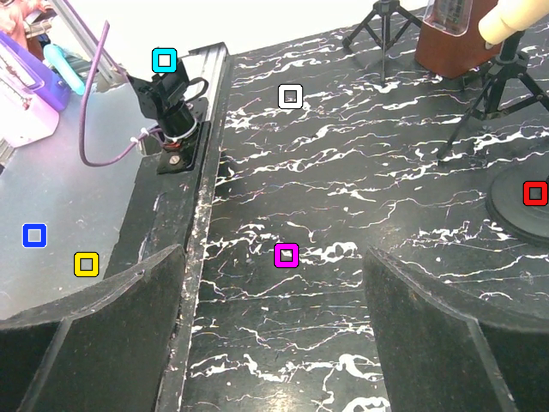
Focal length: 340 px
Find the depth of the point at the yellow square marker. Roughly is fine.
around 51 centimetres
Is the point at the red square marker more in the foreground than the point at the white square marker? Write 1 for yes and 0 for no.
1
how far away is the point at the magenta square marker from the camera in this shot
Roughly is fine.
around 42 centimetres
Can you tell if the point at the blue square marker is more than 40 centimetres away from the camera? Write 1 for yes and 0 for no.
1
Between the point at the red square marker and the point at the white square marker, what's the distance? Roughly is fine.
around 41 centimetres
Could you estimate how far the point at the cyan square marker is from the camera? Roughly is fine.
around 50 centimetres
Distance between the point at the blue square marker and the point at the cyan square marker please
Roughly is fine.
around 38 centimetres
